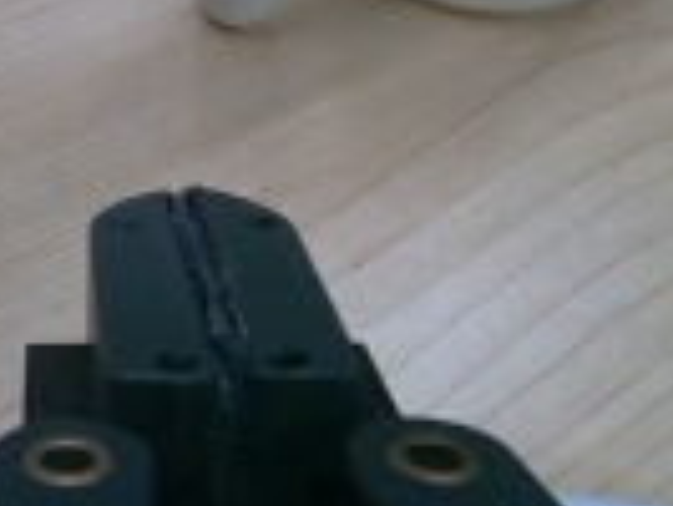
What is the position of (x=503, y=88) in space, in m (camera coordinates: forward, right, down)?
(0.241, 0.033, -0.034)

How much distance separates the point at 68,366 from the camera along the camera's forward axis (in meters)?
0.091

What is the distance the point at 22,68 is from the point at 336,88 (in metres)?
0.065

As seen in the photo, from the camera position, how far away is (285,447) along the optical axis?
80 millimetres

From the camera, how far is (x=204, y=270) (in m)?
0.095

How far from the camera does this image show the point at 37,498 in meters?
0.068

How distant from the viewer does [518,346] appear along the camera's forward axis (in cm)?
20.8

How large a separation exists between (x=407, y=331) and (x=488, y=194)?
0.119 feet

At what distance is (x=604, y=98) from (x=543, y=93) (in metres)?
0.013

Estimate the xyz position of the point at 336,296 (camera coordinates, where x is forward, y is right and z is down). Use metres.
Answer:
(0.205, -0.001, 0.008)

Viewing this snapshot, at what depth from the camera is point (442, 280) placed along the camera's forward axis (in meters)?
0.212

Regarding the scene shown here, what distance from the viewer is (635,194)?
0.233 meters

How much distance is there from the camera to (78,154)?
0.682 feet

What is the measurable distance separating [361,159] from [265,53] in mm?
32

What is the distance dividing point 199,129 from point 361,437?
0.484 feet

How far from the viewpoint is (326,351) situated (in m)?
0.083

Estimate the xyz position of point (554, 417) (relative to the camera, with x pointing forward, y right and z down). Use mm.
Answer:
(202, 35, 28)
